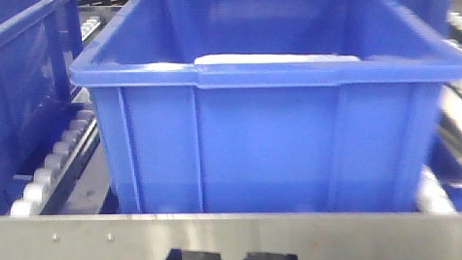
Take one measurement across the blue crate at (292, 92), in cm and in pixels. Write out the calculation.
Physical span ≈ 32.1 cm
Opposite edges: (93, 94), (439, 92)
Apparent span = sqrt((439 - 93)^2 + (94 - 92)^2) = 346 px
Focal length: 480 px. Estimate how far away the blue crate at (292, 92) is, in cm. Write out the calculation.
Depth = focal length * physical span / apparent span = 480 * 32.1 / 346 = 44.5 cm
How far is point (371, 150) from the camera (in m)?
0.48
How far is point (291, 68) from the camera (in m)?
0.42
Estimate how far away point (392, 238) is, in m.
0.49
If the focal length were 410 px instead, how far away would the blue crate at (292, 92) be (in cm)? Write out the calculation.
Depth = focal length * physical span / apparent span = 410 * 32.1 / 346 = 38.0 cm
